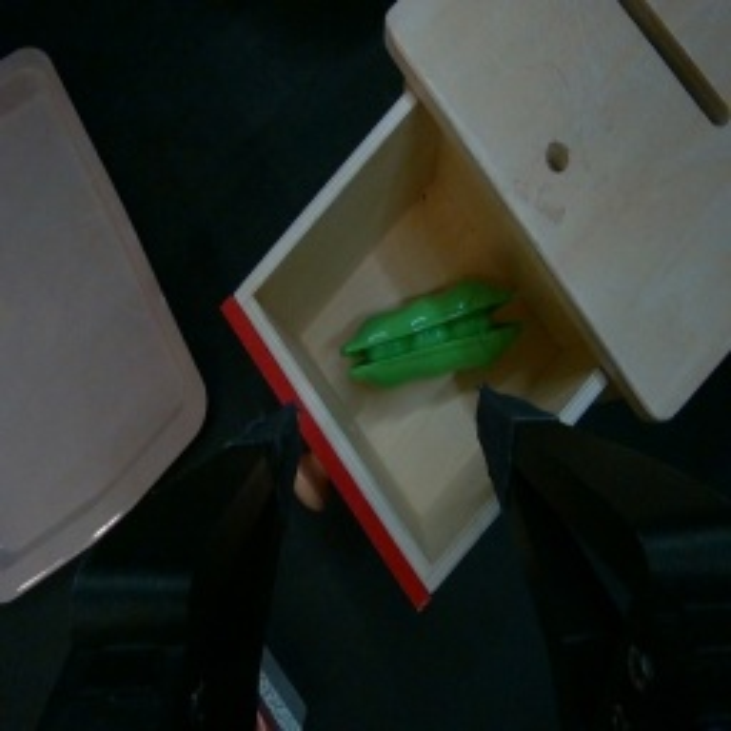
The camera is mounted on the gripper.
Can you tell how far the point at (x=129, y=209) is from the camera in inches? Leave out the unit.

11.2

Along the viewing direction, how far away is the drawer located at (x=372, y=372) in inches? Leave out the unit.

9.1

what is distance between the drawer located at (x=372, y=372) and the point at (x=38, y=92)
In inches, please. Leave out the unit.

10.5

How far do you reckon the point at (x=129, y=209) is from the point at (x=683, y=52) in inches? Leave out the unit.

11.6

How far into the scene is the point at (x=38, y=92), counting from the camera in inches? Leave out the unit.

11.5

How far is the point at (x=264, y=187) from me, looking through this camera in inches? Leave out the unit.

11.1

